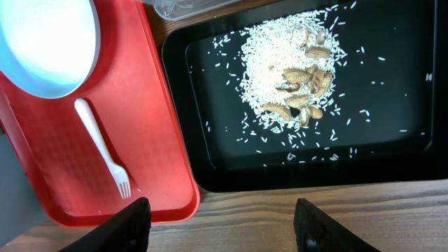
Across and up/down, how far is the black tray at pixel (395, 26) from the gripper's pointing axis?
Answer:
Right: 0.165 m, then up: 0.067 m
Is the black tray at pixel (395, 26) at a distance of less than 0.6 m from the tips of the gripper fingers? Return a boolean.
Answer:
True
